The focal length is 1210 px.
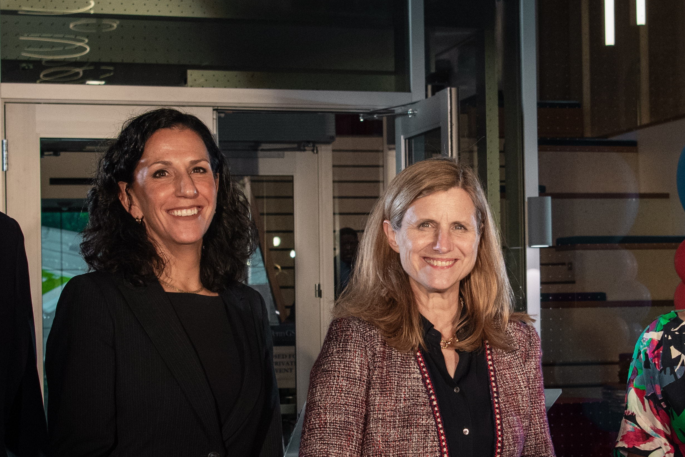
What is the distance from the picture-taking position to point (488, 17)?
20.2ft

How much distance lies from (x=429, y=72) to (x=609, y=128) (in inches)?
40.0

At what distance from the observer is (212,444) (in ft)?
7.71

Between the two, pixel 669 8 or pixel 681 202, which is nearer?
pixel 681 202

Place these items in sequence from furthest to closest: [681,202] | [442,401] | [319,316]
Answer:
[319,316]
[681,202]
[442,401]

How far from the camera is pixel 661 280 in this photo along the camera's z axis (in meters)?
6.25

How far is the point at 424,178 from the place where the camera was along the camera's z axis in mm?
2431

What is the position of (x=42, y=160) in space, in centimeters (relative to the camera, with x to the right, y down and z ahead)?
(-138, -31, 566)

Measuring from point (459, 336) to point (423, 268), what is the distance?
0.57ft

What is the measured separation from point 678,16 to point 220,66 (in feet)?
8.16

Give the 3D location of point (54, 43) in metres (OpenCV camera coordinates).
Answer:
(-1.32, -0.85, 5.65)

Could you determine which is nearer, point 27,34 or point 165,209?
point 165,209

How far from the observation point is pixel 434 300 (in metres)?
2.48

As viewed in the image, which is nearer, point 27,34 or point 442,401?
point 442,401

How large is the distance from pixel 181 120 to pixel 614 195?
4.19 meters

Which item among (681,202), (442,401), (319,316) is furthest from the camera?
(319,316)

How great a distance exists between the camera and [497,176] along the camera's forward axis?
6.11 metres

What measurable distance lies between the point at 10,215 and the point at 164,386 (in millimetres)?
3190

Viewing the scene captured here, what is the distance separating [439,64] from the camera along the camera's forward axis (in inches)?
240

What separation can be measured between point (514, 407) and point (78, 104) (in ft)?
12.2

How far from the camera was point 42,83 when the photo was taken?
18.4ft

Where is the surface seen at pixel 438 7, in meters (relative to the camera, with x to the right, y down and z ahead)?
(0.48, -1.11, 6.11)

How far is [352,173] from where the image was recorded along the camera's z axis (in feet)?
20.2
